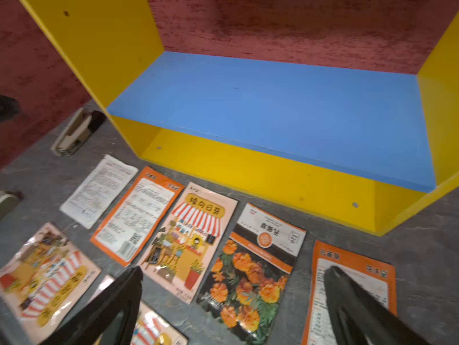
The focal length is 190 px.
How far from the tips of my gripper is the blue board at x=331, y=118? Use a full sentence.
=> From the fingertips, the distance to the blue board at x=331, y=118 comes to 25.6 centimetres.
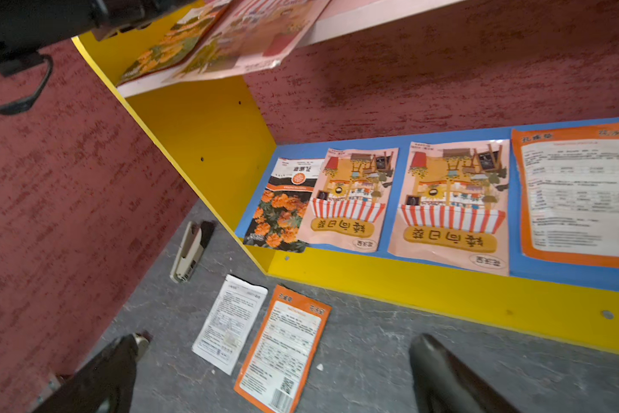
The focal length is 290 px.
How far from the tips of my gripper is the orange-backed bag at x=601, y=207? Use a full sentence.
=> From the fingertips, the distance to the orange-backed bag at x=601, y=207 comes to 37.3 centimetres.
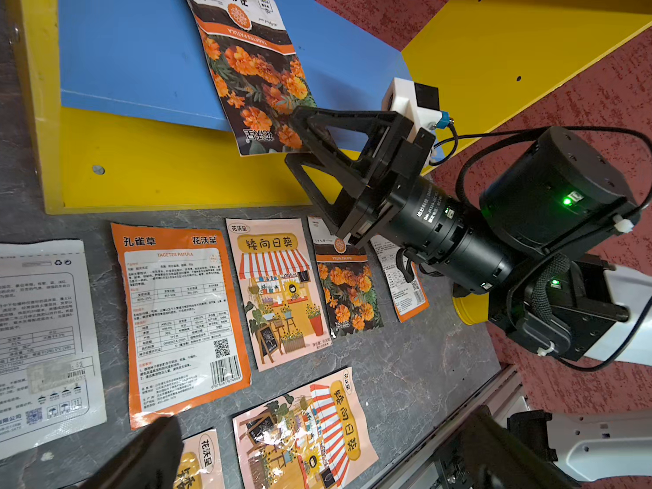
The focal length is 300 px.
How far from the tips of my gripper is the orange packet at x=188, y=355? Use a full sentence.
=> From the fingertips, the distance to the orange packet at x=188, y=355 comes to 23.2 centimetres.
